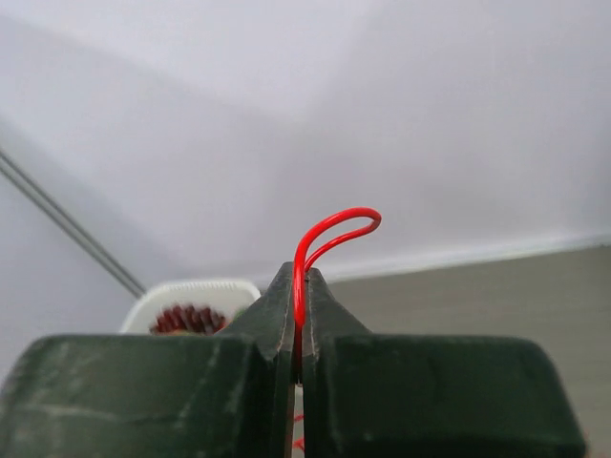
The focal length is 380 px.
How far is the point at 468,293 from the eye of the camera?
0.749 metres

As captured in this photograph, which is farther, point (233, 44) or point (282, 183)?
point (282, 183)

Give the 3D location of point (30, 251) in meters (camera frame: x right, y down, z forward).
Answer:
(-0.614, 0.051, 0.819)

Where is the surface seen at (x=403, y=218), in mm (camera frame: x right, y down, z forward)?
(201, -20, 781)

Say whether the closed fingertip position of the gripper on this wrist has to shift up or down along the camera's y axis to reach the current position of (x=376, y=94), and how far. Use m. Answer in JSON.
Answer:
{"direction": "up", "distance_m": 0.236}

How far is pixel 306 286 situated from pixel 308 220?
70.3 cm

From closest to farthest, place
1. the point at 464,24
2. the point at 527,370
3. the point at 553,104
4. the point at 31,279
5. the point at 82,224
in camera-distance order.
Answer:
the point at 527,370 → the point at 464,24 → the point at 553,104 → the point at 31,279 → the point at 82,224

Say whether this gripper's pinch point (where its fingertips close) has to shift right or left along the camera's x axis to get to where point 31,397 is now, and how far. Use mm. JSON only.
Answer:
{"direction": "left", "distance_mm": 20}

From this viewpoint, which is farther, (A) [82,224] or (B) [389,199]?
(A) [82,224]

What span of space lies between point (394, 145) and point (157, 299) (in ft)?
2.054

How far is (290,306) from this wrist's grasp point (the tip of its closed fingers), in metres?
0.049

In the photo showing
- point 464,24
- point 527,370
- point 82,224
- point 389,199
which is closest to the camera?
point 527,370

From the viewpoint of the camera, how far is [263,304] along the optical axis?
3.97 inches

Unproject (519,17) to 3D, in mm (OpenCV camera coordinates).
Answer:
(292, -289, 507)

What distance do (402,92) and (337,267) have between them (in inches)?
17.58

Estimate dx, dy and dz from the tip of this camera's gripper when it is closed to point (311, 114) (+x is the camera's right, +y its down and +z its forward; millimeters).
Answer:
(11, -216, 496)

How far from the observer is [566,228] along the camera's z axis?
0.742 m

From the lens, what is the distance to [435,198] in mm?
736

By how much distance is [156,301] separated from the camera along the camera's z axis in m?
0.866

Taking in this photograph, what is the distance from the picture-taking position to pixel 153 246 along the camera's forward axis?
950 mm

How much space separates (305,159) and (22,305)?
26.50 inches

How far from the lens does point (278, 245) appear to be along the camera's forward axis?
88.8 centimetres

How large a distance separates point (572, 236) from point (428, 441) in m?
0.889

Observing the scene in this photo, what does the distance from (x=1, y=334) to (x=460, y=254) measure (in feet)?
3.163

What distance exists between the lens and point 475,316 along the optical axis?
0.709 metres

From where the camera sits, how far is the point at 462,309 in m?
0.728

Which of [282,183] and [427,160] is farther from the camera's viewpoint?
[282,183]
